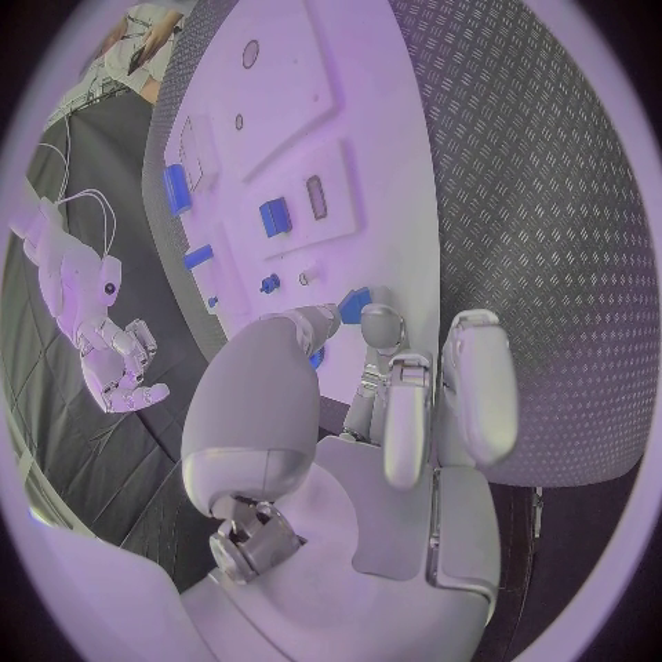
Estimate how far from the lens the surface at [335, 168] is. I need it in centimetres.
9.9

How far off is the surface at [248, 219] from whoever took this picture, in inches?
6.3

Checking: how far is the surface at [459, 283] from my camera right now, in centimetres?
10.3

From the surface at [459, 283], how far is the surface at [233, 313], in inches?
10.2

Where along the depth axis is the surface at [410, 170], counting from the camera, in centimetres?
8.6

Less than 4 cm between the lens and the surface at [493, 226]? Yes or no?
no

